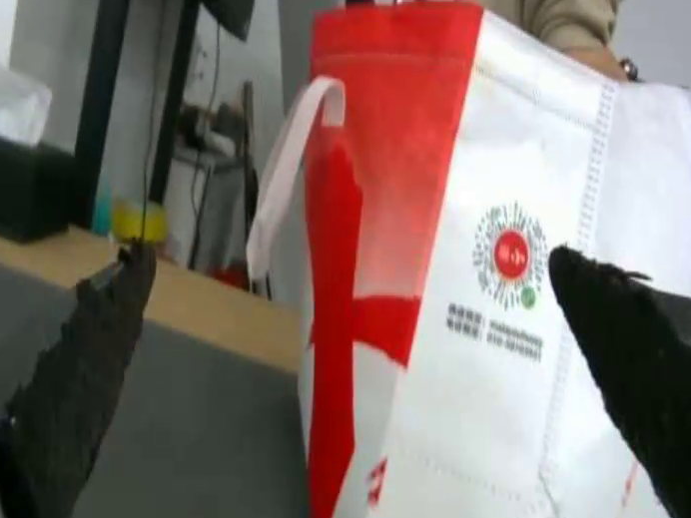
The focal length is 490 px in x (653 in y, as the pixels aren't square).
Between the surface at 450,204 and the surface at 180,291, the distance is 49.6 centimetres.
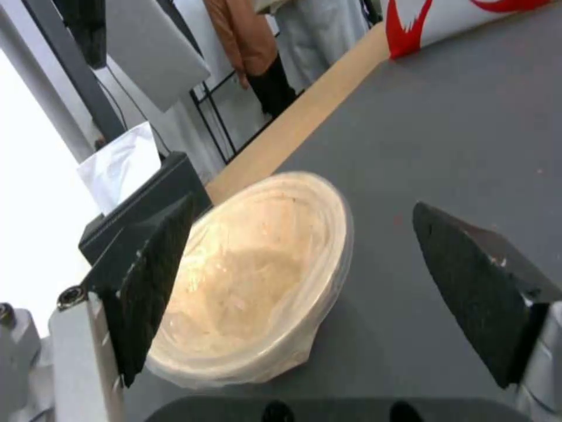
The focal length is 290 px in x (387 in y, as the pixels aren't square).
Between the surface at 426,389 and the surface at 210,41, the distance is 300.2 centimetres.
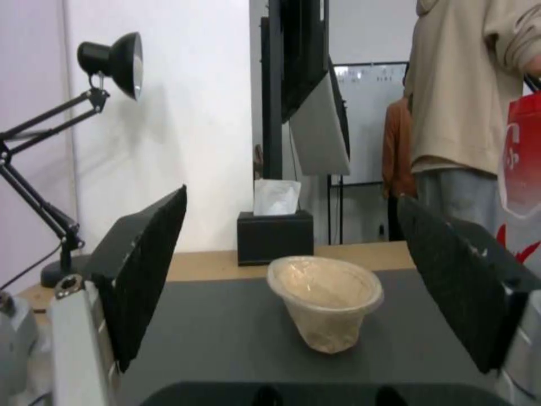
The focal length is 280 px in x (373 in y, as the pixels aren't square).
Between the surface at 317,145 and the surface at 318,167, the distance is 15.7 centimetres.
